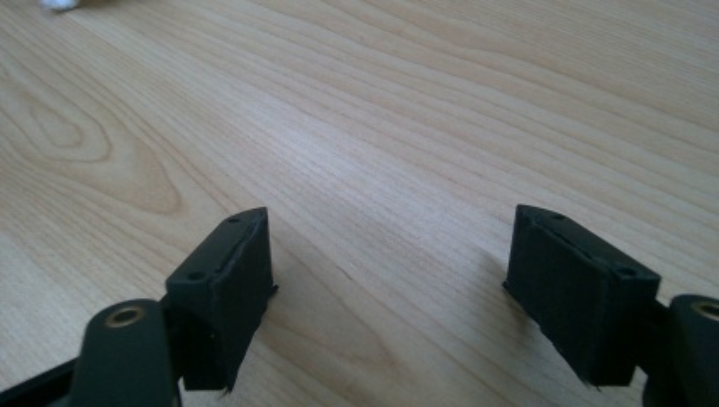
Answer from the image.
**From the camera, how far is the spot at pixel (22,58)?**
15.6 cm

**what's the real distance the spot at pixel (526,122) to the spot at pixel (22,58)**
20.8 cm

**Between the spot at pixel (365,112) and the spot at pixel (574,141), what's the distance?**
7.7 cm

